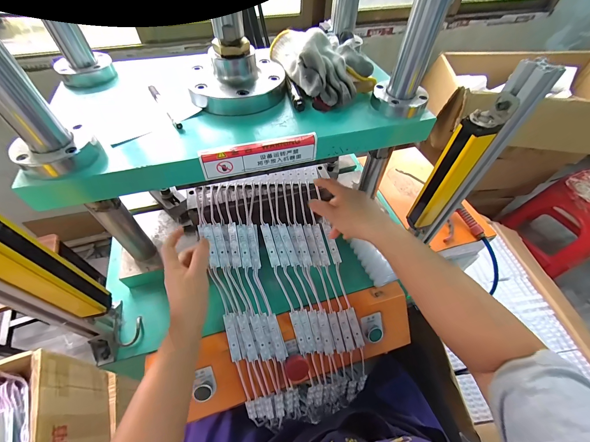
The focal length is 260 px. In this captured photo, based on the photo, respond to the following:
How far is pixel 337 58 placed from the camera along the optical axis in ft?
1.211

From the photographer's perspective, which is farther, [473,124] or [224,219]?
[224,219]

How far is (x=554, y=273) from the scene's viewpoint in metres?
1.235

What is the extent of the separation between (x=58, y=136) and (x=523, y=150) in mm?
1443

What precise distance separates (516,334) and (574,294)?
1.634m

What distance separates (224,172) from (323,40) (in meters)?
0.250

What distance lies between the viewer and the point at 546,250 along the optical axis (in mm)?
1486

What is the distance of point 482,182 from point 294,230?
1.229 meters

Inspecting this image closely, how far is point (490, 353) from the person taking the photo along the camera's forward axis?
0.303m

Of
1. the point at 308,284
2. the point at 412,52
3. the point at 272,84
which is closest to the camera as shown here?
the point at 412,52

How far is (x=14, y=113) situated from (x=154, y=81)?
25.6 cm

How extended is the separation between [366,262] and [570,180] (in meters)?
1.301

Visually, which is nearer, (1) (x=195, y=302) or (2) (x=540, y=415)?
(2) (x=540, y=415)

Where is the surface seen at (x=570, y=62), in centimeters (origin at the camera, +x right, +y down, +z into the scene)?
(107.8, -62.1, 102.5)

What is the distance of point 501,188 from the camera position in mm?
1254

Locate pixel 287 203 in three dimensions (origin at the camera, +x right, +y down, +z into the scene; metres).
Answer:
(-0.014, -0.032, 0.479)

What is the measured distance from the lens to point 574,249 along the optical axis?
3.794ft

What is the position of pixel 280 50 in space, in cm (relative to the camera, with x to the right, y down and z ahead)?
(-2.3, -26.4, 40.5)

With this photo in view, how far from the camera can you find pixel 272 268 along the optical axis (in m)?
0.436

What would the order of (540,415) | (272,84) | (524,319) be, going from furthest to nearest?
(524,319) → (272,84) → (540,415)

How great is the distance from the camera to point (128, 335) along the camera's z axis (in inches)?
16.63

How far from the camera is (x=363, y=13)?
1.008 meters
